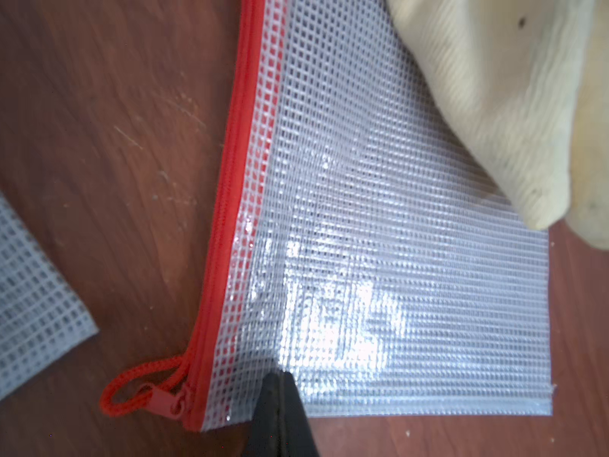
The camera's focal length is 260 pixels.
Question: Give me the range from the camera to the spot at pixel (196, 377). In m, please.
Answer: About 0.081 metres from the camera.

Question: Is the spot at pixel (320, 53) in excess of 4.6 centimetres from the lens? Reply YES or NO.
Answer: YES

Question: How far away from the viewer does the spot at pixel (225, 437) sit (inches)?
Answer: About 3.5 inches.

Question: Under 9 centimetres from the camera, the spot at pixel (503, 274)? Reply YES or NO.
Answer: NO

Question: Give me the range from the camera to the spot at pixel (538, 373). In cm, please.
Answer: Somewhere near 14.4 centimetres.

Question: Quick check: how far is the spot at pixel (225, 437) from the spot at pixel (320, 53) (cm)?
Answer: Around 13.7 centimetres.

